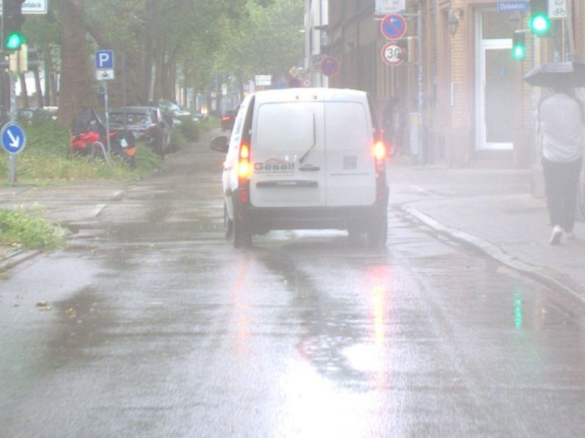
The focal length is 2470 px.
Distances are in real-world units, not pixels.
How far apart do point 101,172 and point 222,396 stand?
43.6m

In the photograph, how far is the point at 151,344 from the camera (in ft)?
51.3

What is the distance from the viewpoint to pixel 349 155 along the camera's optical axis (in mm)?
27170

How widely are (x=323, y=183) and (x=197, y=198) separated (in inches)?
54.6

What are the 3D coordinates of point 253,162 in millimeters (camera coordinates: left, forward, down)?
(440, 27731, -625)

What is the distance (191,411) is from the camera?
12295 mm

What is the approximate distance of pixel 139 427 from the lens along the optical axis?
1186 centimetres

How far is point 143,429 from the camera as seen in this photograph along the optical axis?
11.7m

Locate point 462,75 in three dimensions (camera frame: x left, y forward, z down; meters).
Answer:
(-3.79, 55.10, -3.18)

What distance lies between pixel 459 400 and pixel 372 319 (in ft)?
47.4

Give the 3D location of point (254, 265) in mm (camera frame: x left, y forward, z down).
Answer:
(362, 23794, 448)

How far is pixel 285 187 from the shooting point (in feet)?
88.5

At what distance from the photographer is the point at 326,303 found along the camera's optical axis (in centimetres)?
2715

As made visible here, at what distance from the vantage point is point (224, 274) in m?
22.4

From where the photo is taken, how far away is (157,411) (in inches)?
484
